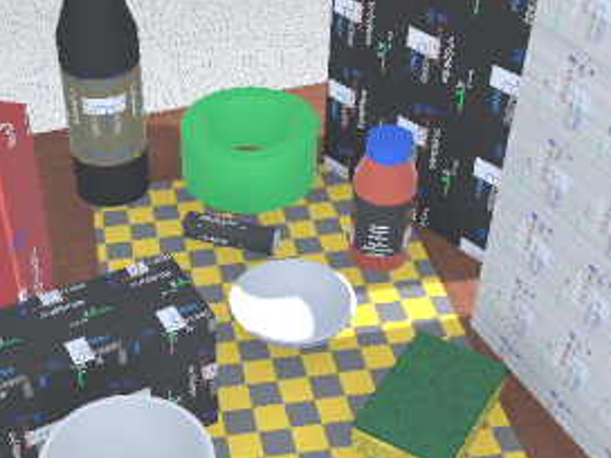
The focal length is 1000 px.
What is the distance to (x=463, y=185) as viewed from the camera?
0.72 metres

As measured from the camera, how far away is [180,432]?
518 millimetres

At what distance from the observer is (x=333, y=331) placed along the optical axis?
65.4cm

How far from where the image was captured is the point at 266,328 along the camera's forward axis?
0.68 metres

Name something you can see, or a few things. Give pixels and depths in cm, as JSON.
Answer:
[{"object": "box", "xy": [57, 369], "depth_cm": 51.8}, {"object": "battery", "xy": [232, 232], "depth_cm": 73.4}]

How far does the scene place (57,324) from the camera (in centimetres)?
54.4

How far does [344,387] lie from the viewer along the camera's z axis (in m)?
0.64

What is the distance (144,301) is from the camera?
22.11 inches
